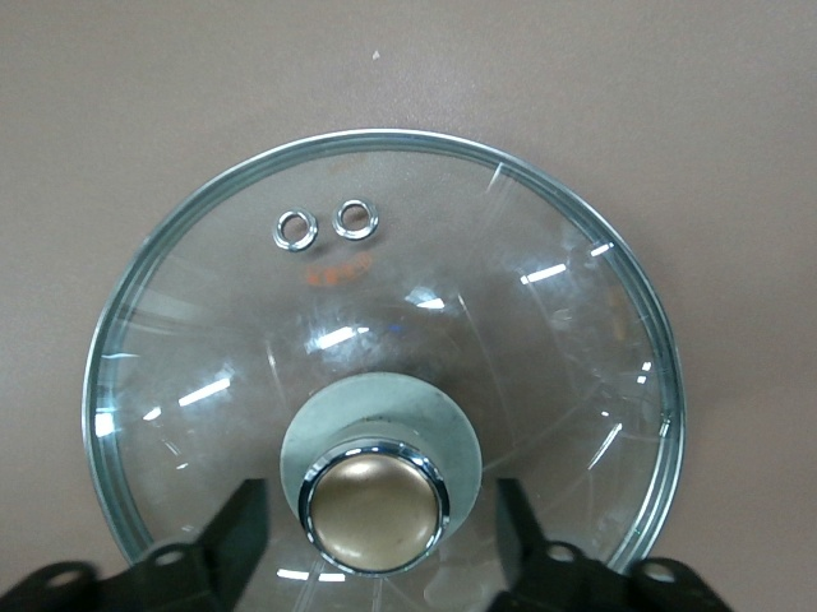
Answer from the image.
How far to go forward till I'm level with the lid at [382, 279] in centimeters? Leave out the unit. 2.6
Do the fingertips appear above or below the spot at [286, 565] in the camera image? above
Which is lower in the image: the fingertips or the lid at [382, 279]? the fingertips
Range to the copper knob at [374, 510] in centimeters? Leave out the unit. 12.9
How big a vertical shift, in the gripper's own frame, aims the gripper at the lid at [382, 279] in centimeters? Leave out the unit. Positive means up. 7.2
